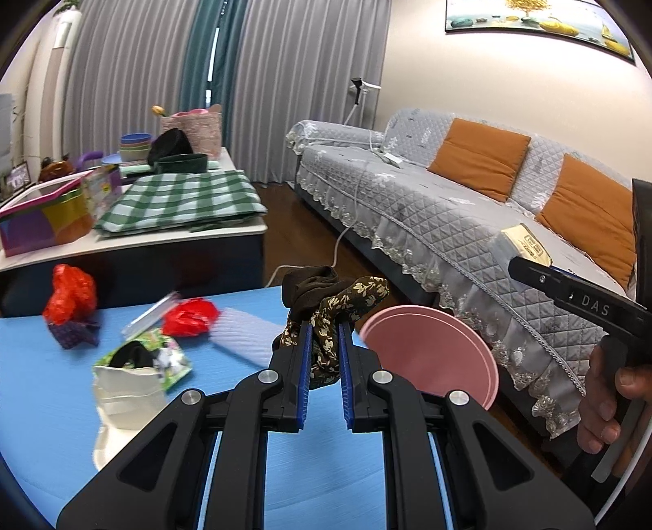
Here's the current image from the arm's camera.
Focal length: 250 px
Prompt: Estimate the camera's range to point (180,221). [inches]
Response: 11.4 in

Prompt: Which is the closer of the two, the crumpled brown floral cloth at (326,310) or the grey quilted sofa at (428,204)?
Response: the crumpled brown floral cloth

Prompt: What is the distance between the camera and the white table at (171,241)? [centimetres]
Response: 27.8 cm

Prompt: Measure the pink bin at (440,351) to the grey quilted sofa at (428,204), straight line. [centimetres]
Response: 44.4 cm

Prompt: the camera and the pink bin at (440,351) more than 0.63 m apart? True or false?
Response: false

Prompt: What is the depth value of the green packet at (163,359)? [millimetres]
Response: 217 mm

